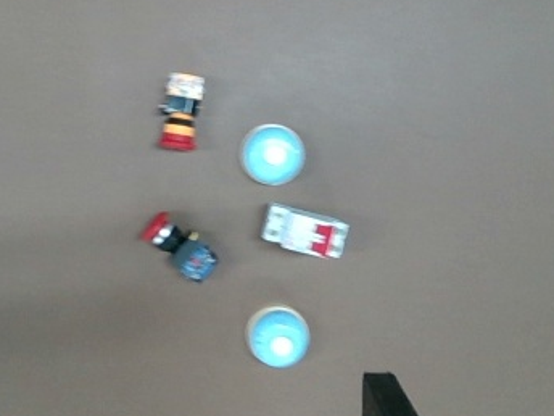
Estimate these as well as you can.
Is the point at (x=258, y=10) in excess of 300 millimeters from the lens?
=> Yes
How far does the camera sit from the point at (x=62, y=23)?
=> 625 millimeters
Give the depth of the point at (x=145, y=110) relative to the camera.
=> 647 millimeters
